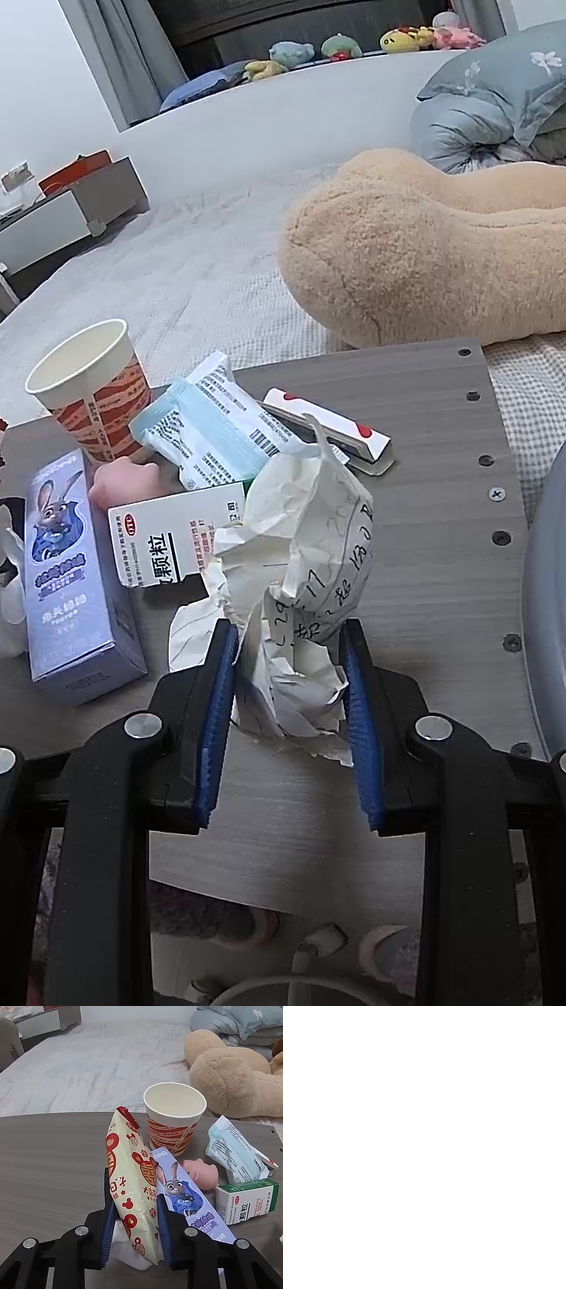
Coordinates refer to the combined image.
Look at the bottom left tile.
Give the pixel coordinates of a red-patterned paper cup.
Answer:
(174,1115)

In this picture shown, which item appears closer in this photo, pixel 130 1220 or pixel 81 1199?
pixel 130 1220

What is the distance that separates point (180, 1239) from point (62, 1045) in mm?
1187

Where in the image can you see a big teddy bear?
[269,1072]

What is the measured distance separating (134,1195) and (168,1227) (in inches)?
1.24

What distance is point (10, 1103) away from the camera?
0.498m

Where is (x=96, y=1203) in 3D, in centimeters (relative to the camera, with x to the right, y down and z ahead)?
(-5.2, 6.5, 19.0)

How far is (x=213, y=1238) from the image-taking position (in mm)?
135

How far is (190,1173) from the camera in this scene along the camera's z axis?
18.5cm

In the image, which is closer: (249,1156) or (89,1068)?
(249,1156)

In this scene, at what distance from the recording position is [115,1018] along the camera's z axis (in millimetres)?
1295

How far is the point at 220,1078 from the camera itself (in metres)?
0.329

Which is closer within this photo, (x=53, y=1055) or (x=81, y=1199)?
(x=81, y=1199)

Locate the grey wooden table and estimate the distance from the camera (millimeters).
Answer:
(23, 1169), 216 millimeters

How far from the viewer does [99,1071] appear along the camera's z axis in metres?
0.602

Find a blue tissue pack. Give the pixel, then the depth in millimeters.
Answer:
[232, 1146], 195 millimeters

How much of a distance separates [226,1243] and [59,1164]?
222 millimetres

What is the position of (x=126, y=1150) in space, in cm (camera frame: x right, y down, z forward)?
(-1.0, 0.2, 12.2)

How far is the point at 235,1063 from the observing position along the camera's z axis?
0.308m

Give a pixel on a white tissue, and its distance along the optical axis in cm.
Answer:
(133,1257), 10.9 cm

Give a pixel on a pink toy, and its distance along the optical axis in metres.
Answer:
(201,1173), 0.183 metres

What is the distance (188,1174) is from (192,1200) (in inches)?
1.38

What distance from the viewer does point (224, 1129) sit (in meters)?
0.211
